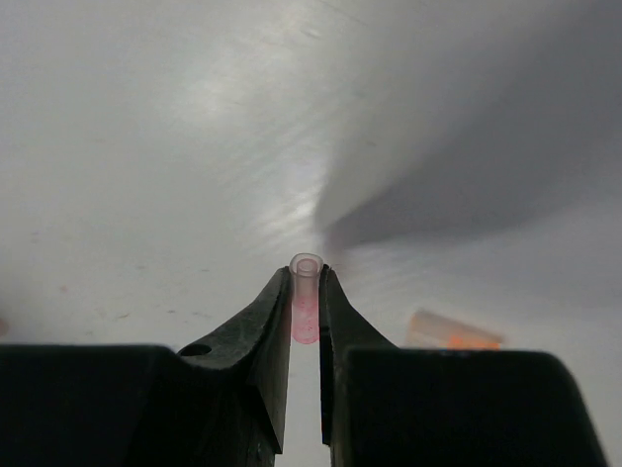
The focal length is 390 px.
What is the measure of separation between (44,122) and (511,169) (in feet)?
0.623

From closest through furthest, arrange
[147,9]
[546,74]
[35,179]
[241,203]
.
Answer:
[546,74], [147,9], [241,203], [35,179]

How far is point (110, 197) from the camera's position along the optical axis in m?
0.185

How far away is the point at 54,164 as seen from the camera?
0.601 ft

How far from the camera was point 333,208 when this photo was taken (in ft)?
0.503

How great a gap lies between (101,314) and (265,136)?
0.175 metres

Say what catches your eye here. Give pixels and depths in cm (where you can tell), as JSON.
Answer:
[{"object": "orange cap", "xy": [453, 331], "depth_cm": 17.2}, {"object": "see-through pink cap", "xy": [306, 302]}]

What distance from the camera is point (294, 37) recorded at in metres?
0.122

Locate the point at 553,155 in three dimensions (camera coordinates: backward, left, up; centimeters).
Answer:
(-12.0, -7.6, 2.4)

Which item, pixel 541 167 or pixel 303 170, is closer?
pixel 541 167

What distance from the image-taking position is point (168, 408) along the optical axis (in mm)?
40

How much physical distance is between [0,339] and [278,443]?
1.028 feet

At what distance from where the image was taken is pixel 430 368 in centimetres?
3.3

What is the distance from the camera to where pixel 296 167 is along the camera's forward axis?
14.8 cm

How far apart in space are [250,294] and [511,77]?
0.144 m

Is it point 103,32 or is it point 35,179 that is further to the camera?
point 35,179

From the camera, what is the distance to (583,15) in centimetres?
9.9

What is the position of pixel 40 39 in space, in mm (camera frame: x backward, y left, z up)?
(-148, 103, 74)
